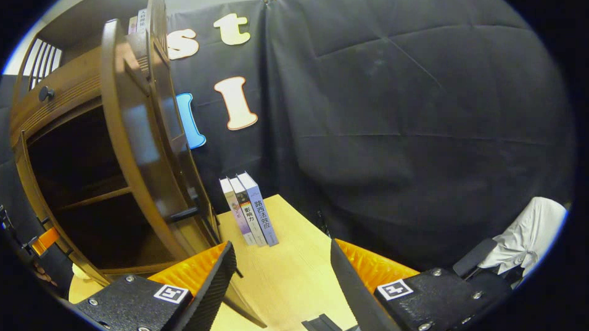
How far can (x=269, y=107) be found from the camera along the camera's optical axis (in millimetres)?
1017

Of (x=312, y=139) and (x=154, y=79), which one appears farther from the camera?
(x=312, y=139)

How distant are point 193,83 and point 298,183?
831mm

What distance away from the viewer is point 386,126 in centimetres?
59.5

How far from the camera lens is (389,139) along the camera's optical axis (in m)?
0.601

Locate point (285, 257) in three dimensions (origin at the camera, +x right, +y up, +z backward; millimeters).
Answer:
(-22, -302, -515)

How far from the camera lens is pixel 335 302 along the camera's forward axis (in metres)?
0.335

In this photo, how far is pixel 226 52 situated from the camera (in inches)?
34.44

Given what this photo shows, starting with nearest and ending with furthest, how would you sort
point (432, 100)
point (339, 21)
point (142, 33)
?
point (142, 33)
point (432, 100)
point (339, 21)

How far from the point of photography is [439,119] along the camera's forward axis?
43.9cm

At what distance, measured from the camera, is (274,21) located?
0.846 meters

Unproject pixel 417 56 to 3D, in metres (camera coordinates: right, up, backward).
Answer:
(0.371, 0.351, -0.408)

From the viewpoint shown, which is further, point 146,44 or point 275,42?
point 275,42

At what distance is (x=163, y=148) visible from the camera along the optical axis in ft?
1.008

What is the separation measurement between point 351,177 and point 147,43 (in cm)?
80.0

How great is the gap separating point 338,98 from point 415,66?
13.33 inches

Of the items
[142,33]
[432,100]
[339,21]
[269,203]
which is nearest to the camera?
[142,33]

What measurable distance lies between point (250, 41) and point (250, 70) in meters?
0.228

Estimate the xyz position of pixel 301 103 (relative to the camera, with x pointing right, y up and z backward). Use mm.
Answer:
(34, 318, -853)

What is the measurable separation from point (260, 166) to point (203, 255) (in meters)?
0.942

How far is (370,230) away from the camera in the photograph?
0.774m

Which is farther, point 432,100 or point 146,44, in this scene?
point 432,100

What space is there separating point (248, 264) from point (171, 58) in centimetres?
113.0
